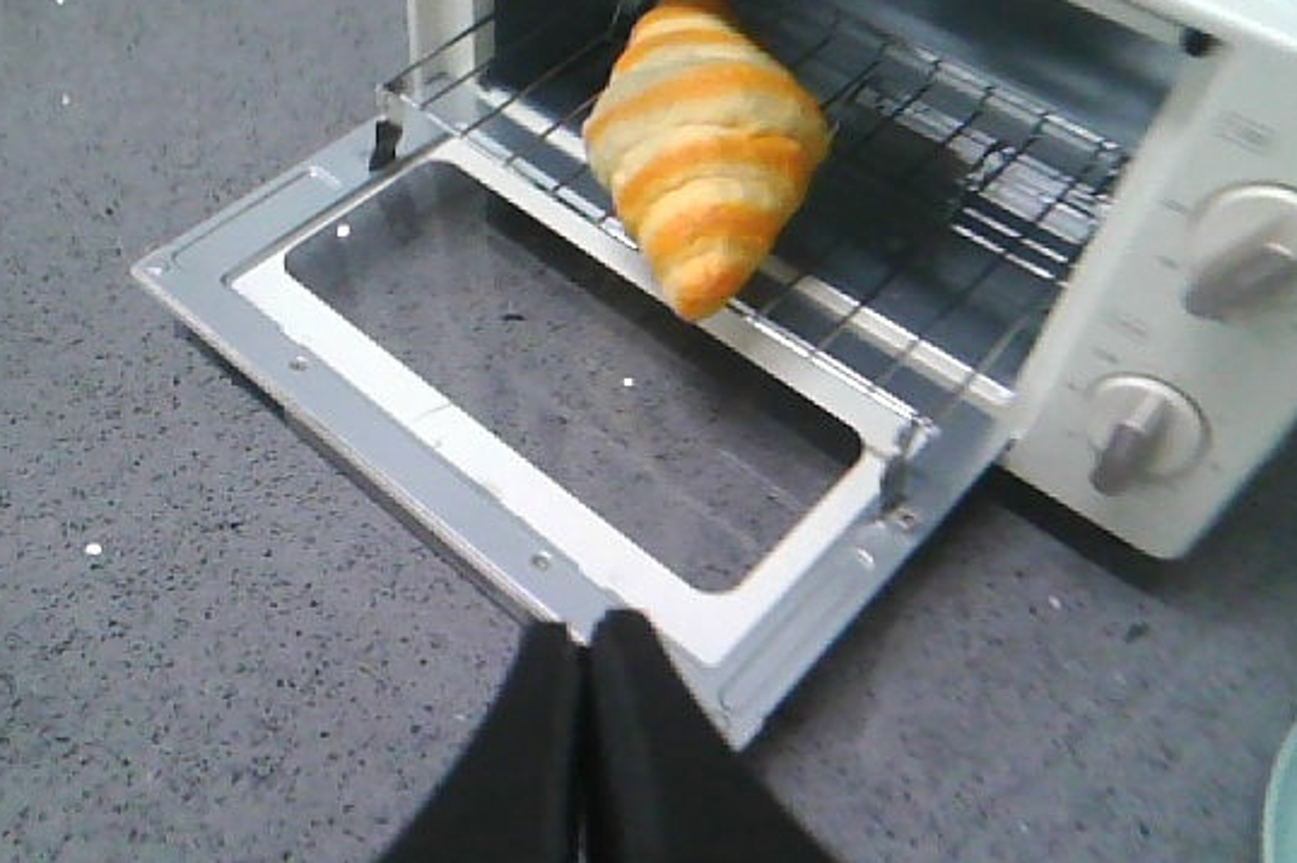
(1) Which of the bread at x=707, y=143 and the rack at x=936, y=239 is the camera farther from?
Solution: the rack
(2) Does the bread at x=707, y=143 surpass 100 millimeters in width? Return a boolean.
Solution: false
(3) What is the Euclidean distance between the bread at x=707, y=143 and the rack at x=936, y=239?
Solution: around 0.137 meters
